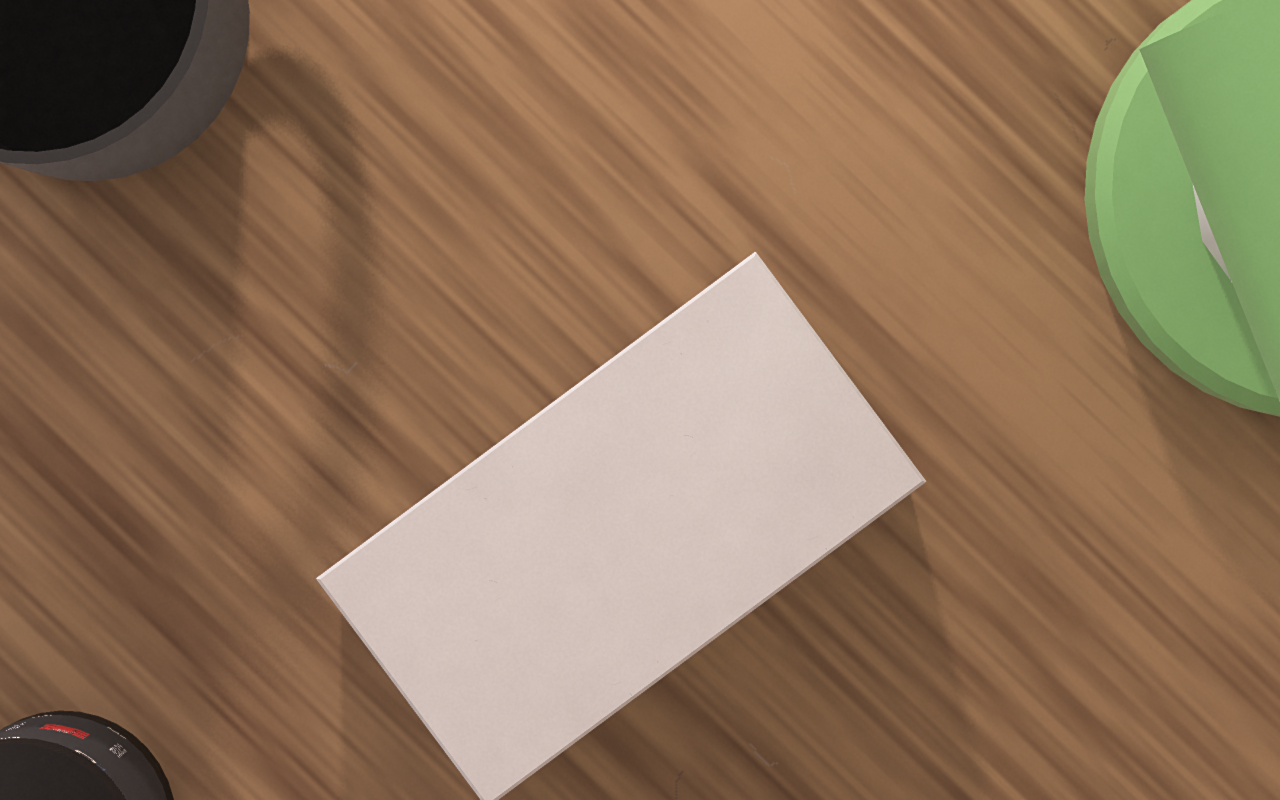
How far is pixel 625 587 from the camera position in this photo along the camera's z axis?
1115 millimetres

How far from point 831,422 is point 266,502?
0.571 ft

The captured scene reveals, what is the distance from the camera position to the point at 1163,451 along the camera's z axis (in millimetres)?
1206

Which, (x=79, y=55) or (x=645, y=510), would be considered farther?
(x=79, y=55)

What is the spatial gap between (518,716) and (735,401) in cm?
9.4

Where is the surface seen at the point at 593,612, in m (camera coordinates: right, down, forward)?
(-0.011, 0.052, 1.115)

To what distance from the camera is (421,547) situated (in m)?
1.115

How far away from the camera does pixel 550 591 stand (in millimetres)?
1115

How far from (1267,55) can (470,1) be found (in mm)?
262

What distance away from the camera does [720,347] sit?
43.87 inches

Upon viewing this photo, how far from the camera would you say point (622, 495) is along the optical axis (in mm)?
1115

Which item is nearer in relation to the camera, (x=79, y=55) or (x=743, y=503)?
(x=743, y=503)

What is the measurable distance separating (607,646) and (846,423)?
8.0 cm

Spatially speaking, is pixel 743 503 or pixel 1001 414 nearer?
pixel 743 503

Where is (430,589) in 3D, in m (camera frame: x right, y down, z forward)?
(-0.052, 0.047, 1.115)

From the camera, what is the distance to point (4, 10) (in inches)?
47.25

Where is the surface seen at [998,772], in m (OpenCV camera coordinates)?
(0.095, 0.099, 1.207)

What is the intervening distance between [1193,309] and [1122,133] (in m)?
0.049

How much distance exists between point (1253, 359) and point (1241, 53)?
0.531 feet

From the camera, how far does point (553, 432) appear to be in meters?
1.114

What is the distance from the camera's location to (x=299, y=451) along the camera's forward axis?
1.206 m
